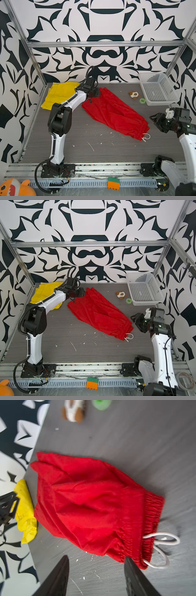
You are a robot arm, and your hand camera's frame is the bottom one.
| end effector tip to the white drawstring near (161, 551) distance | 18.7 cm |
